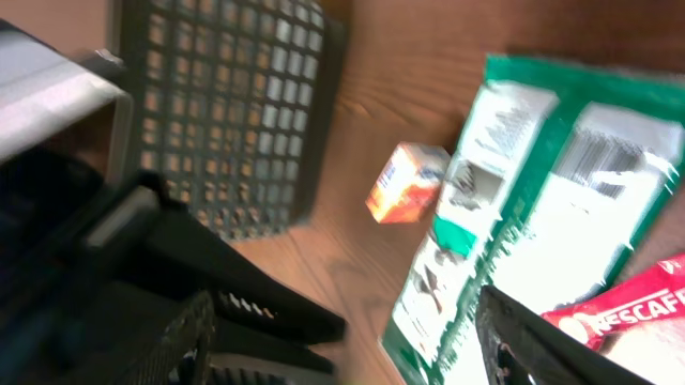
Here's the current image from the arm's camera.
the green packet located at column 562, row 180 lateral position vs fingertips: right: 13.6 centimetres
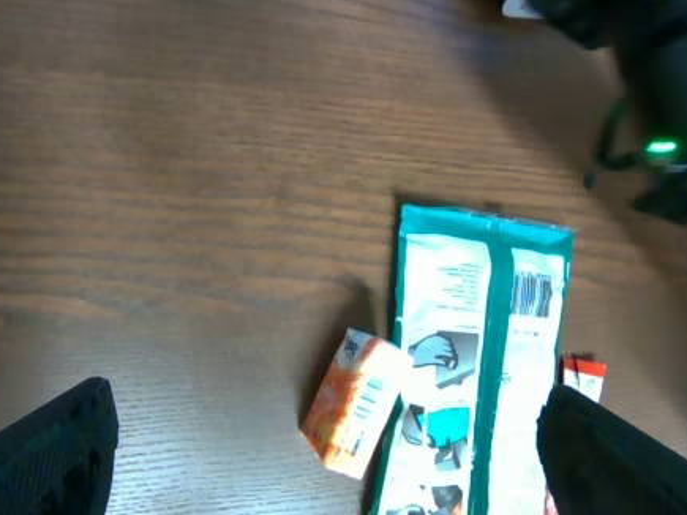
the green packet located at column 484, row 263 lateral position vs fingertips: right: 9.9 centimetres
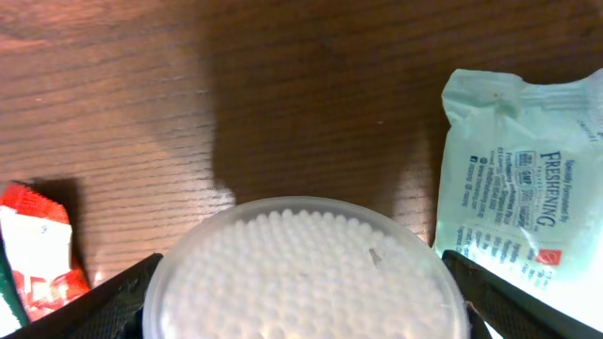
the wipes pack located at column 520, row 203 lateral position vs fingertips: right: 5.9 centimetres
